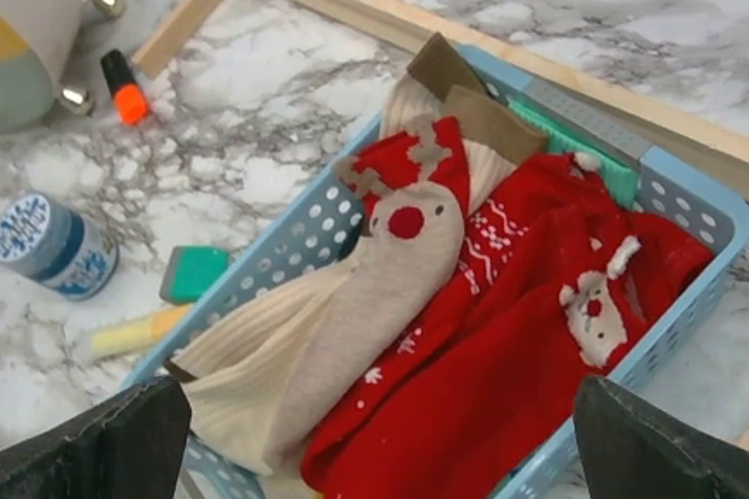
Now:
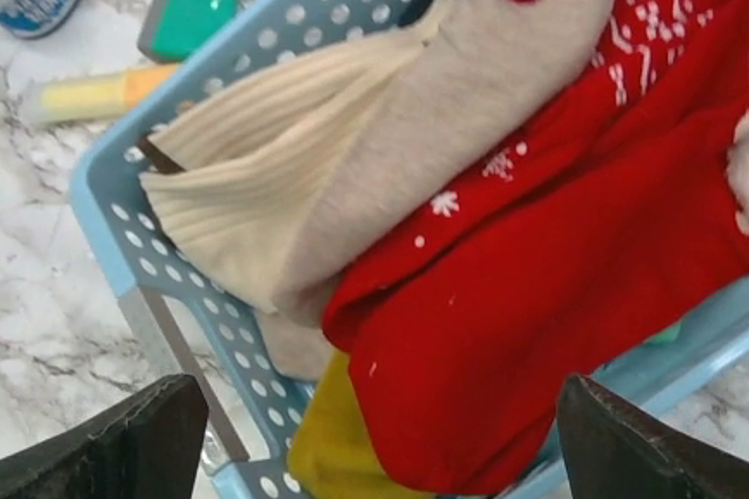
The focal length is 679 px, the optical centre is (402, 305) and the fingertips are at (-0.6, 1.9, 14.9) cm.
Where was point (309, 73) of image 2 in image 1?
[277, 300]
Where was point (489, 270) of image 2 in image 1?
[406, 415]
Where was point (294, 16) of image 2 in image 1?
[263, 266]
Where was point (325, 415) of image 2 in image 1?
out of view
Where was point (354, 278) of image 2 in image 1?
[319, 437]
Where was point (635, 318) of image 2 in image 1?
[520, 435]
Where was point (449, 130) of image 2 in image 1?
[370, 326]
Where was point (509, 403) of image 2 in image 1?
out of view
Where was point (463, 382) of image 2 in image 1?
[400, 498]
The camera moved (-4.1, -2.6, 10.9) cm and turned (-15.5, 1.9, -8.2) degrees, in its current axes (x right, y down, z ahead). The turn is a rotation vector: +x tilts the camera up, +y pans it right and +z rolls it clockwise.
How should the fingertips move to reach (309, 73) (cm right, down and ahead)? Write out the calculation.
Match in image 1: (277, 300)
Lens distortion: small
With the camera's turn undone = (277, 300) rotated by (15.5, -1.9, 8.2) degrees = (263, 90)
Shift in x = 263 − 309 = -46 px
Pixels from centre = 263 − 402 = -139 px
Depth = (focal length × move right − pixels from centre × move ahead) ÷ shift = (679 × (-4.1) − (-139) × 10.9) ÷ (-46) = (-2783.9 − (-1515.1)) ÷ (-46) = -1268.8 ÷ (-46) = 27.6 cm
Right of the camera = (x − centre x) × depth ÷ focal length = (309 − 402) × 27.6 ÷ 679 = -3.8 cm
Down from the camera = (y − centre y) × depth ÷ focal length = (73 − 305) × 27.6 ÷ 679 = -9.4 cm
From the fingertips = (right, down, depth) − fingertips = (-3.8, -9.4, 27.6) − (-0.6, 1.9, 14.9) = (-3.2, -11.3, 12.7) cm
Is that point where the fingertips would close? no
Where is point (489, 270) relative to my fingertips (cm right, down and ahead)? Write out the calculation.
Match in image 1: (406, 415)
Lens distortion: small
With the camera's turn undone = (406, 415) rotated by (15.5, -1.9, 8.2) degrees = (381, 229)
Shift in x = 381 − 489 = -108 px
Pixels from centre = 381 − 402 = -21 px
Depth = (focal length × move right − pixels from centre × move ahead) ÷ shift = (679 × (-4.1) − (-21) × 10.9) ÷ (-108) = (-2783.9 − (-228.9)) ÷ (-108) = -2555 ÷ (-108) = 23.7 cm
Right of the camera = (x − centre x) × depth ÷ focal length = (489 − 402) × 23.7 ÷ 679 = 3.0 cm
Down from the camera = (y − centre y) × depth ÷ focal length = (270 − 305) × 23.7 ÷ 679 = -1.2 cm
From the fingertips = (right, down, depth) − fingertips = (3.0, -1.2, 23.7) − (-0.6, 1.9, 14.9) = (3.6, -3.1, 8.8) cm
Is that point where the fingertips would close? no
